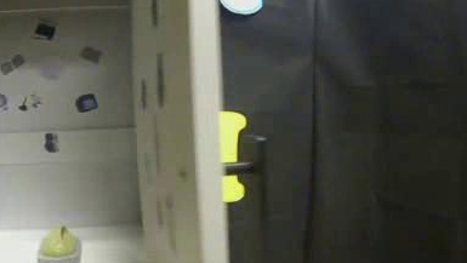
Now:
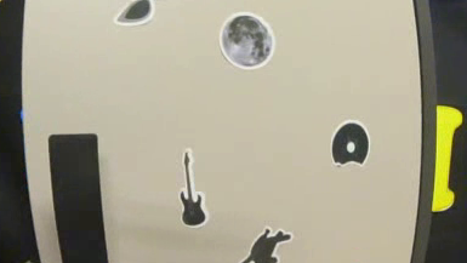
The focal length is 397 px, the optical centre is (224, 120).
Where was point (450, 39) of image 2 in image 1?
[237, 53]
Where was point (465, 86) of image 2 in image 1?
[250, 94]
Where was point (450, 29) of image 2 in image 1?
[237, 45]
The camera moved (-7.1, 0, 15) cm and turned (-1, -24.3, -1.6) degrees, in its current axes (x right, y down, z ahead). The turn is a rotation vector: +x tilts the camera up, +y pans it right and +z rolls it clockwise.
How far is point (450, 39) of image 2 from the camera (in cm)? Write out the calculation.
In image 1: (237, 53)
Lens distortion: too large to triangulate
Depth ≈ 86.8 cm
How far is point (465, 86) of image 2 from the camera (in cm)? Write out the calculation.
In image 1: (250, 94)
Lens distortion: too large to triangulate
Depth ≈ 87.4 cm
